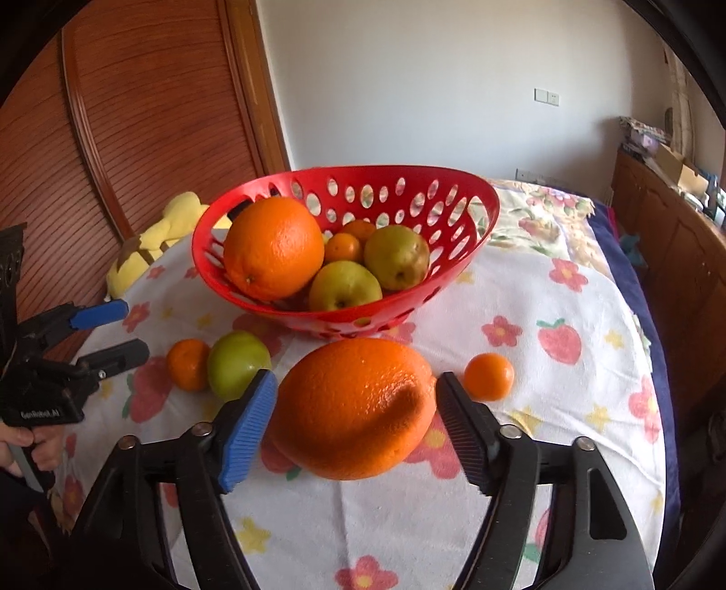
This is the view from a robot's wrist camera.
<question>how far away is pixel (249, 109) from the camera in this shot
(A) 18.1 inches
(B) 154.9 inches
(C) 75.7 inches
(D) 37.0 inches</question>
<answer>(D)</answer>
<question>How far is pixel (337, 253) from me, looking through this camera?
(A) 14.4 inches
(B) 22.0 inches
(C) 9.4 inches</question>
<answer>(C)</answer>
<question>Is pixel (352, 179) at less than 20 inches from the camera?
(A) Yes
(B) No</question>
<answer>(A)</answer>
